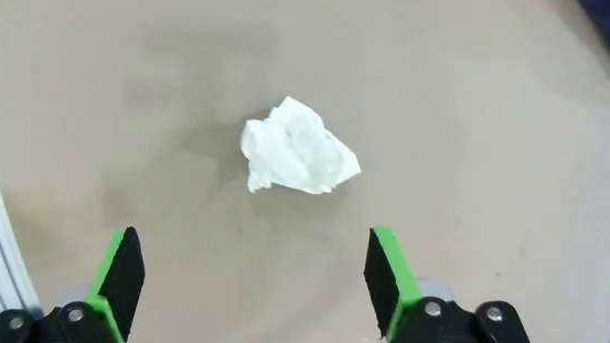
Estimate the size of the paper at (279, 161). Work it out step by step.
Real span: about 5.6 cm
Edge pixels: (248, 181), (327, 132)
Span in pixels = sqrt((327 - 248)^2 + (181 - 132)^2) = 93 px
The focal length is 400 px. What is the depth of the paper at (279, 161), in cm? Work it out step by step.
Depth = focal length * real span / span in pixels = 400 * 5.6 / 93 = 24.1 cm
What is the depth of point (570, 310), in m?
0.310
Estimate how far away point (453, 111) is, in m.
0.270
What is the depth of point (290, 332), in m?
0.266
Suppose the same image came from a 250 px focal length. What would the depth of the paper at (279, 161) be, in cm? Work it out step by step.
Depth = focal length * real span / span in pixels = 250 * 5.6 / 93 = 15.1 cm
